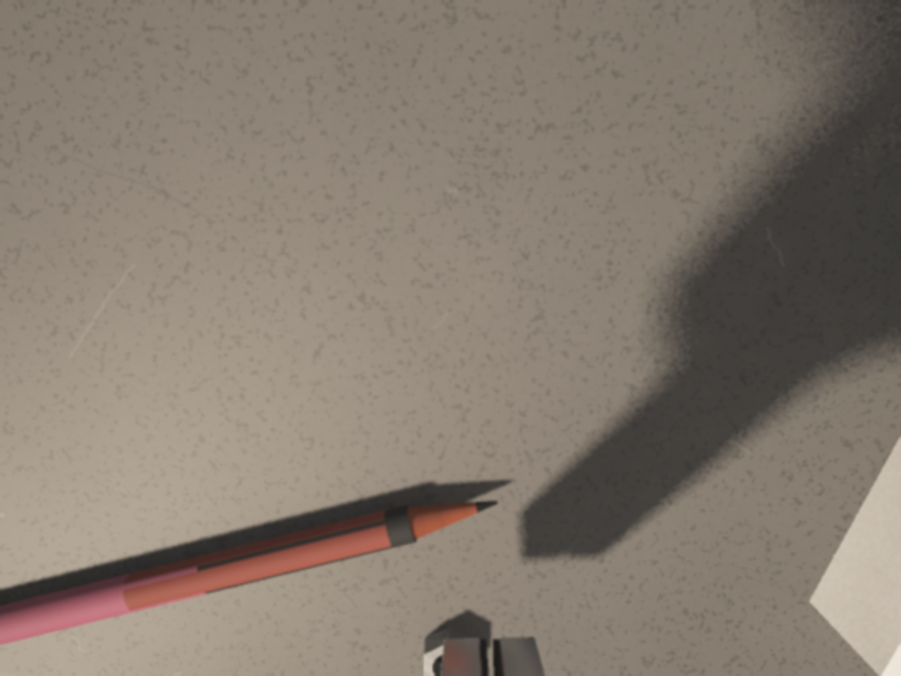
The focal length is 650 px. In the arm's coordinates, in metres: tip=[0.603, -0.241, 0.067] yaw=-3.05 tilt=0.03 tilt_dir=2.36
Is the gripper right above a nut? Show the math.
Nut: at (435, 649)
Where the gripper would land: (482, 598)
Error right in the image: about -0.010 m
Error up in the image: about -0.007 m
Image right, in the arm's axes = (cos(yaw), sin(yaw)) = (cos(-3.05), sin(-3.05)) = (-0.996, -0.091)
Image up, in the arm's axes = (-sin(yaw), cos(yaw)) = (0.091, -0.996)
Move = error right * image right + error up * image up = -0.010 * (-0.996, -0.091) + (-0.007) * (0.091, -0.996) = (0.009, 0.008) m
Target = tip + move = (0.603, -0.241) + (0.009, 0.008) = (0.612, -0.233) m
Distance to move = sqrt(0.009^2 + 0.008^2) = 0.012 m
Lined up (within 0.02 m)? 0.012 < 0.02, so yes
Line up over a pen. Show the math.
Pen: at (228, 569)
Where the gripper would land: (482, 598)
Error right in the image: about -0.047 m
Error up in the image: about 0.012 m
Image right, in the arm's axes = (cos(yaw), sin(yaw)) = (cos(-3.05), sin(-3.05)) = (-0.996, -0.091)
Image up, in the arm's axes = (-sin(yaw), cos(yaw)) = (0.091, -0.996)
Move = error right * image right + error up * image up = -0.047 * (-0.996, -0.091) + 0.012 * (0.091, -0.996) = (0.048, -0.008) m
Target = tip + move = (0.603, -0.241) + (0.048, -0.008) = (0.651, -0.249) m
Distance to move = sqrt(0.048^2 + (-0.008)^2) = 0.049 m
Lined up before moving (within 0.02 m)? 0.049 >= 0.02, so no
